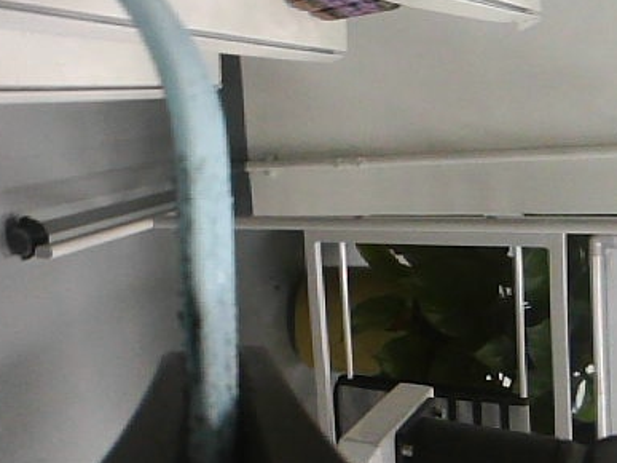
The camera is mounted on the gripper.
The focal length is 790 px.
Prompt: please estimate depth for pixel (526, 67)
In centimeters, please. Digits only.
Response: 146.3

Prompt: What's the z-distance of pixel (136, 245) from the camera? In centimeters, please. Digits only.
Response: 155.5

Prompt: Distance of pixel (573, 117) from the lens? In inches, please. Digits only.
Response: 57.0

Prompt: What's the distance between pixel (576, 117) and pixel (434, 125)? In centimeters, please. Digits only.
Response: 24.3

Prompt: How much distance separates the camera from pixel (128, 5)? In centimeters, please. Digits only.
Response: 10.4

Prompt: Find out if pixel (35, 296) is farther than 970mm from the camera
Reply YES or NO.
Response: YES

